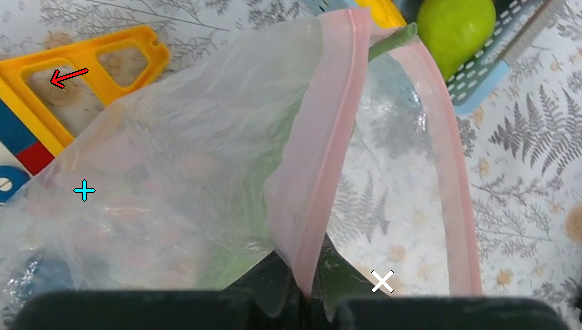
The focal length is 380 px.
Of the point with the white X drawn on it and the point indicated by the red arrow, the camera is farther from the point with the white X drawn on it.
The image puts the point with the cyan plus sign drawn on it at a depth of 31.0 centimetres.
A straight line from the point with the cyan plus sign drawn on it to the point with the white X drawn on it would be 29.4 centimetres long.
